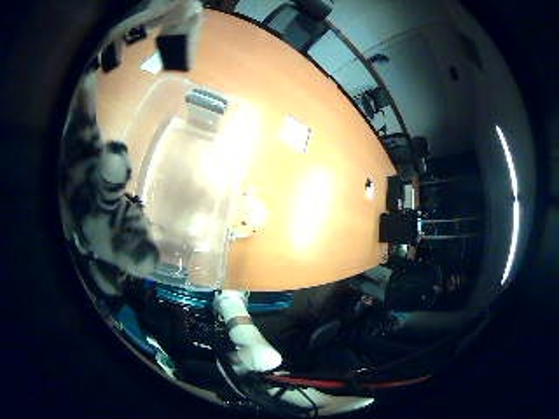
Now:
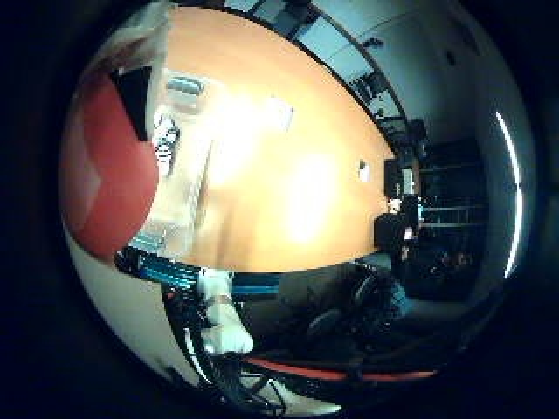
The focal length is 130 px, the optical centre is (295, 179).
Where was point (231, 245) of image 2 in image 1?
[249, 265]
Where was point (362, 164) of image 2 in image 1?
[368, 182]
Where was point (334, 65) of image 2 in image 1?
[340, 79]
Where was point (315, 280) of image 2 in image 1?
[314, 294]
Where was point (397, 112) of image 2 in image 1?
[398, 127]
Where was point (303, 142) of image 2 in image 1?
[317, 162]
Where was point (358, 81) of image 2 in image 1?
[362, 95]
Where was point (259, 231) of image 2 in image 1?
[276, 251]
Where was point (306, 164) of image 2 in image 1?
[320, 185]
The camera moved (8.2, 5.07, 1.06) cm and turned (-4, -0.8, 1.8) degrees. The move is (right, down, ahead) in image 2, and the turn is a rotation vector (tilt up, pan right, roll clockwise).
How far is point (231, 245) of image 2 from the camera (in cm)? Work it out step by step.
Same point in image 1: (249, 265)
Lens distortion: too large to triangulate
Depth ≈ 41.7 cm
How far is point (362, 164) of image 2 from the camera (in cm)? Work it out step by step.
Same point in image 1: (368, 182)
Lens distortion: too large to triangulate
Depth ≈ 97.4 cm
